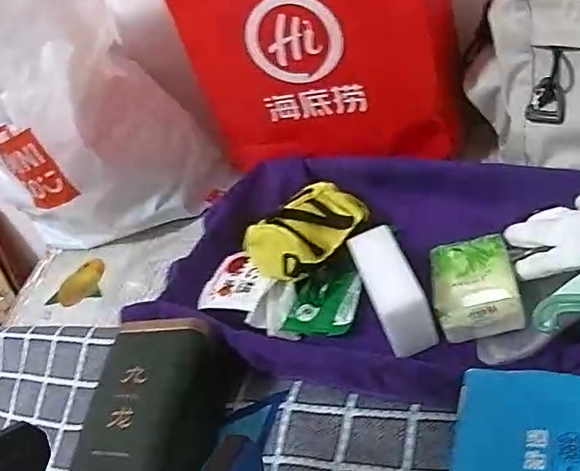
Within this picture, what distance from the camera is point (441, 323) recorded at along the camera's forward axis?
0.350 m

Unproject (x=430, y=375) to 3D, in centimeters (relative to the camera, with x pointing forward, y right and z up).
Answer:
(31.4, 8.1, -8.3)

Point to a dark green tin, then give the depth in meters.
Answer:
(141, 405), 0.338 meters

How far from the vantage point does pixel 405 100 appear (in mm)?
464

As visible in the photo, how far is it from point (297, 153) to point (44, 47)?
267 mm

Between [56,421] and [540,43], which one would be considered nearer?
[540,43]

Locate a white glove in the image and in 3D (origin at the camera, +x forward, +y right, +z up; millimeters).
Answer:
[575, 223], at (327, 183, 11)

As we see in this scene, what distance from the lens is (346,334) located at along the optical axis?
0.394 metres

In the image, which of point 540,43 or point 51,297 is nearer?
point 540,43

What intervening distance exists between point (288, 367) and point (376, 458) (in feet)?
0.285

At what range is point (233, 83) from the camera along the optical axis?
1.683 feet

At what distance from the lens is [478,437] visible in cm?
25.0

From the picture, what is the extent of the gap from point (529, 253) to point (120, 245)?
430 millimetres

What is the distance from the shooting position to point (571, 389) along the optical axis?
0.246m

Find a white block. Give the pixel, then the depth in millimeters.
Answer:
(391, 292), 343 millimeters

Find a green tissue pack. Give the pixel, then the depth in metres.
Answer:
[473,287], 0.355 metres

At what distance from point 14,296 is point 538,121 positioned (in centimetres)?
85.1

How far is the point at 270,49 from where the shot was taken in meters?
0.471

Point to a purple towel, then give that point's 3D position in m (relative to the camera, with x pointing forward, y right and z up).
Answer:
(431, 341), at (0.357, 0.093, -0.070)

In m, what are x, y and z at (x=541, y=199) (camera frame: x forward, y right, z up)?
(0.419, 0.202, 0.032)

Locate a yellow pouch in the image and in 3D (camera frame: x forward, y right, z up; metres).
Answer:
[301,228], at (0.448, 0.009, 0.005)

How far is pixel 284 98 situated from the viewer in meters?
0.502

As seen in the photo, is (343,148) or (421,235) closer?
(421,235)
